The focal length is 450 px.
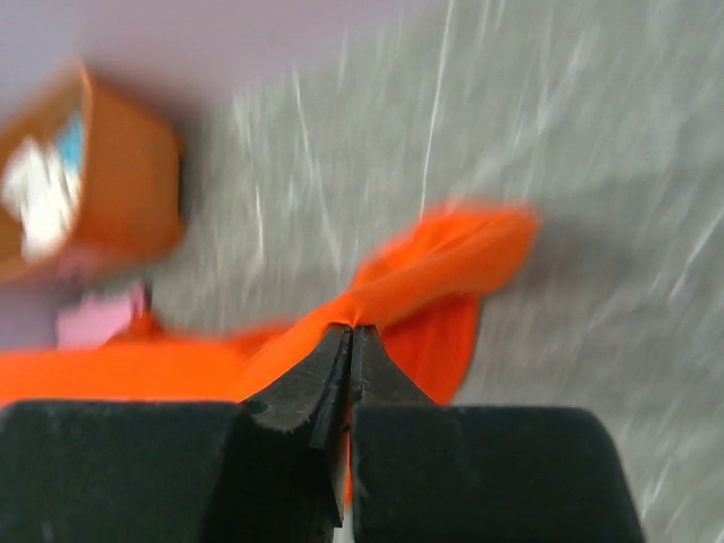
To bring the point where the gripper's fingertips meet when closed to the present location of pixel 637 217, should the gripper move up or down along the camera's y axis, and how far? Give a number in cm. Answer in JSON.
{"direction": "up", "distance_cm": 6.3}

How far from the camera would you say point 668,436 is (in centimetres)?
34.1

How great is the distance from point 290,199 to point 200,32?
0.24 metres

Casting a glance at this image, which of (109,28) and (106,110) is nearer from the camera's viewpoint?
(109,28)

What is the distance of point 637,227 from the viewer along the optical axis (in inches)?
14.97

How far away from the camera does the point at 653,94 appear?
39.4cm

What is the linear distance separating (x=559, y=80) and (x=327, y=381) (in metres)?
0.46

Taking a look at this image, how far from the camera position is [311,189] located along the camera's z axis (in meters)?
0.59

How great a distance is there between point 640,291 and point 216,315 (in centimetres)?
52.3

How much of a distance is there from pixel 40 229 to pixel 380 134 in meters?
0.53

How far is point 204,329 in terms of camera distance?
64.5 centimetres

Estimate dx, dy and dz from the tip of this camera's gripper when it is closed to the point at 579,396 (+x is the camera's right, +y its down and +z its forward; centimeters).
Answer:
(18.4, 9.0, 22.9)

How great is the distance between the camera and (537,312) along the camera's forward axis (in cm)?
41.0

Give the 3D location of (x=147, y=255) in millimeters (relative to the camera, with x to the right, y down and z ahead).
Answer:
(-339, -22, 670)

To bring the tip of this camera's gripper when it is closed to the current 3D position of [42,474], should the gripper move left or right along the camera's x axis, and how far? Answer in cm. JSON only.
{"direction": "left", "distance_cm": 1.7}

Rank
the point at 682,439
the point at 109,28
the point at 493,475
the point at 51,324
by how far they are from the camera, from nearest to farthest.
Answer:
the point at 493,475
the point at 682,439
the point at 109,28
the point at 51,324

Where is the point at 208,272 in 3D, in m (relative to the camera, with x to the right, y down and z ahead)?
(-0.243, 0.004, 0.664)

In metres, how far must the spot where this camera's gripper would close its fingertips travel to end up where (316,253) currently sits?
0.42

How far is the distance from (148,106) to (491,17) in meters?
0.54

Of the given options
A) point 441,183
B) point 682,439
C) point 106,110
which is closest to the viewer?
point 682,439

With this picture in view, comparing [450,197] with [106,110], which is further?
[106,110]

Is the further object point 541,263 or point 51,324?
point 51,324

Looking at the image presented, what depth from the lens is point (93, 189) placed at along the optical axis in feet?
1.86

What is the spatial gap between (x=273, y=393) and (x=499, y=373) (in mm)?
369

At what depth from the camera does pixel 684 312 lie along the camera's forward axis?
351mm

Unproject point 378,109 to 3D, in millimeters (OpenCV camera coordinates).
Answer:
(9, -201, 555)

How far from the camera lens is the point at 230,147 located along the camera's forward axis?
0.69 metres
